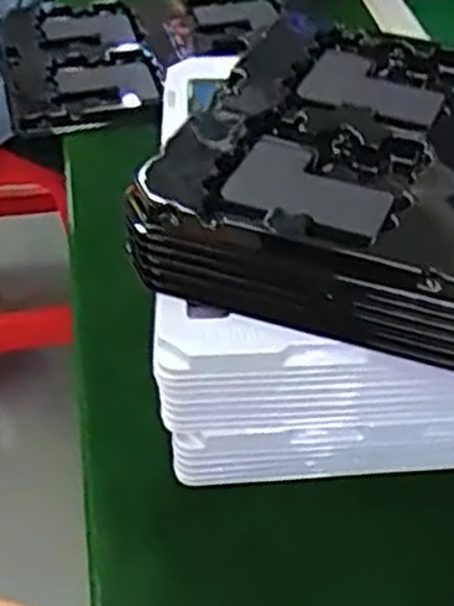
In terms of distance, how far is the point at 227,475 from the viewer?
43.8 centimetres

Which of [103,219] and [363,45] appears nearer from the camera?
[363,45]

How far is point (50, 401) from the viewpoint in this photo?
1.63 metres

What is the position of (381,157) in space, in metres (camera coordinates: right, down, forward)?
(0.082, -0.076, 0.449)

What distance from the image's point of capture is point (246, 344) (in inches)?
15.73

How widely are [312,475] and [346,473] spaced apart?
0.062 feet

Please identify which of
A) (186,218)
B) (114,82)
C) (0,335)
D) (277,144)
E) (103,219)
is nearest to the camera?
(186,218)

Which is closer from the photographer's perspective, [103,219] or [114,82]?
[103,219]

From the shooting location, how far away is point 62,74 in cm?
79.5

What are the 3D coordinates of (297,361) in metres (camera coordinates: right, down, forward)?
(0.034, 0.028, 0.399)

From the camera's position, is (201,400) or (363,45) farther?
(363,45)

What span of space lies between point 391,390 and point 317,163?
0.12 m

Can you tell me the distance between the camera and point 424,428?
42.3 centimetres

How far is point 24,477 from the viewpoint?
5.479 feet

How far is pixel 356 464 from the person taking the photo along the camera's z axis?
1.432ft

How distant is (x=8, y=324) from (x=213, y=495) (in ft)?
3.38

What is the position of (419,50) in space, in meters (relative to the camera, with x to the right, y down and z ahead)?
(0.118, -0.151, 0.521)

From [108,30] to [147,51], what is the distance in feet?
0.20

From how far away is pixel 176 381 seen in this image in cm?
40.4

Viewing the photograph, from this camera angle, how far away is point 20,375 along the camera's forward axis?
1.62 metres

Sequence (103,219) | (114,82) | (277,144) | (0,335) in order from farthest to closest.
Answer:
(0,335)
(114,82)
(103,219)
(277,144)

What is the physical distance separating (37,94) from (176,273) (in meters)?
0.43

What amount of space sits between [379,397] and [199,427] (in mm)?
91
